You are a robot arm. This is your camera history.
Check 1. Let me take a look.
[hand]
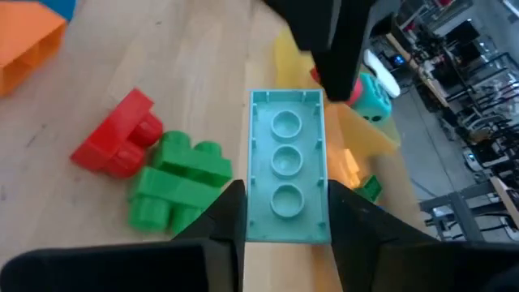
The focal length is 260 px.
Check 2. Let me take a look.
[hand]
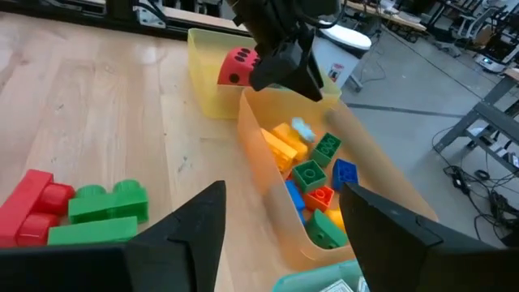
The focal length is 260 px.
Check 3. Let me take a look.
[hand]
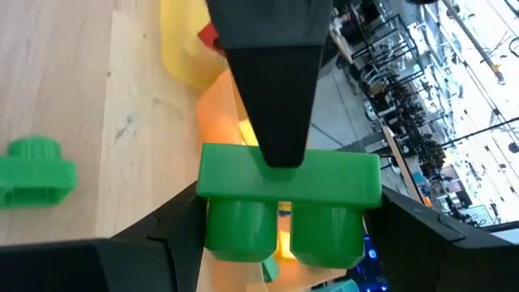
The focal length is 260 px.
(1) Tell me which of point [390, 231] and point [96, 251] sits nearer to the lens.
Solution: Looks like point [96, 251].
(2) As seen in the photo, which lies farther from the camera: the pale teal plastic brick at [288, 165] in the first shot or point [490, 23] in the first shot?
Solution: Point [490, 23] in the first shot, it's more distant.
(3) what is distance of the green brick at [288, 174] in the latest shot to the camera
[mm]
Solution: The depth is 92 mm.
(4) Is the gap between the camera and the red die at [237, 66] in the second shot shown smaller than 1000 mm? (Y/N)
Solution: Y
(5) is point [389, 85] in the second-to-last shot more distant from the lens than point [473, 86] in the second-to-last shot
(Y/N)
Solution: N
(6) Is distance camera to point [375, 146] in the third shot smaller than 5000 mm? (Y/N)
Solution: Y
